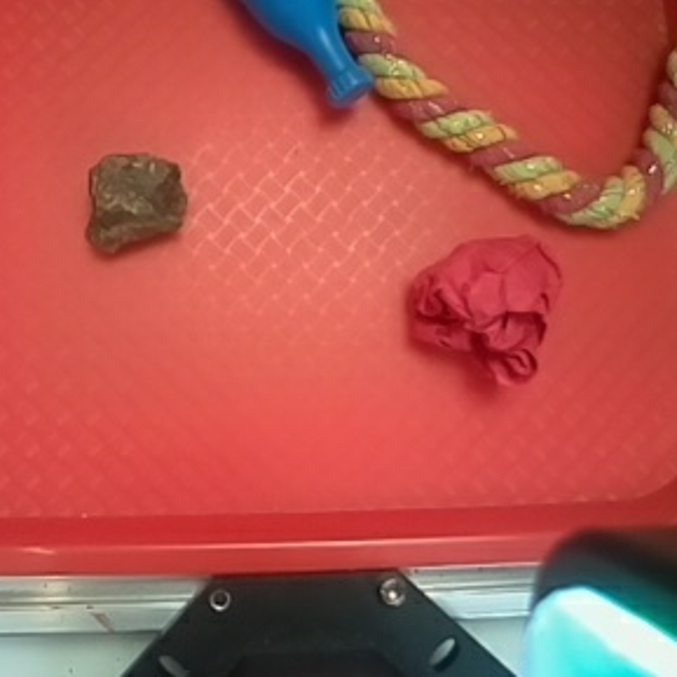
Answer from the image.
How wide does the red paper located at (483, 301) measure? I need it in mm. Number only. 47
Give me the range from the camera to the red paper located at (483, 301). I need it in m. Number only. 0.248
